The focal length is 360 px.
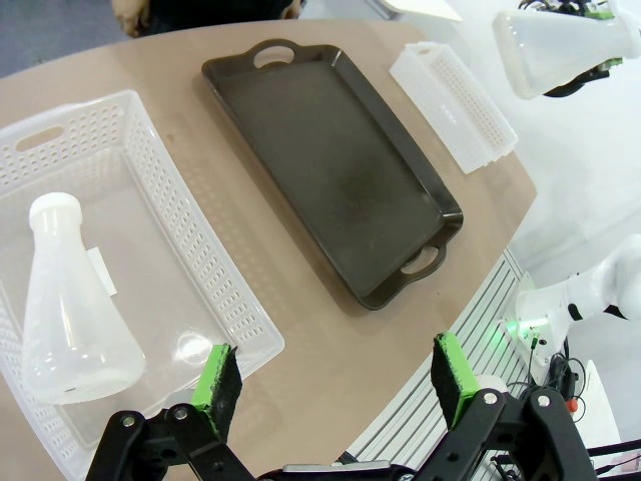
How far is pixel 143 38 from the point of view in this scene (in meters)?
0.412

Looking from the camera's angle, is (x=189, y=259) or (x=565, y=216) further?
(x=565, y=216)

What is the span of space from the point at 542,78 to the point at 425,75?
362 mm

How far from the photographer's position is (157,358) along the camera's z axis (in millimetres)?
301

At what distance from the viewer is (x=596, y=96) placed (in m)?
1.048

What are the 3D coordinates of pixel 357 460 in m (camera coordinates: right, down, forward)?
(0.059, 0.341, 0.505)

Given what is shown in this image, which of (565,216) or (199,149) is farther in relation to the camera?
(565,216)

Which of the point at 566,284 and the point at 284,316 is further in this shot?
the point at 566,284

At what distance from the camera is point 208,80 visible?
1.333 feet

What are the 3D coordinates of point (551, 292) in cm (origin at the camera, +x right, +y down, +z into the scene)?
(57.5, 11.6, 77.0)

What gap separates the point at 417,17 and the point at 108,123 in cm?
159.4

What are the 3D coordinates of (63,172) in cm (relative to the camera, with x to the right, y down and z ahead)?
(-26.6, -7.5, 30.5)

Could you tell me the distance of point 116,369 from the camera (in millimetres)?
210

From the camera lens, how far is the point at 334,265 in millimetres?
411

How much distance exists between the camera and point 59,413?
0.765ft

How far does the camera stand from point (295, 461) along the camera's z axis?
1.076 ft

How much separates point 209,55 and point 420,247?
1.379 feet

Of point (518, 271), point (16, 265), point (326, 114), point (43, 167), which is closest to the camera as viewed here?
point (16, 265)

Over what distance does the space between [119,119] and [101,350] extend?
0.760ft

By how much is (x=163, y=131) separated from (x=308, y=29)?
1.270ft

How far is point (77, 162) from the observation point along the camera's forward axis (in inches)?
12.43

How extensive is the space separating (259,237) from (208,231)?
0.108m

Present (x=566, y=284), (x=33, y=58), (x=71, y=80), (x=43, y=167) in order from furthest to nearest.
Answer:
(x=33, y=58) > (x=566, y=284) > (x=71, y=80) > (x=43, y=167)
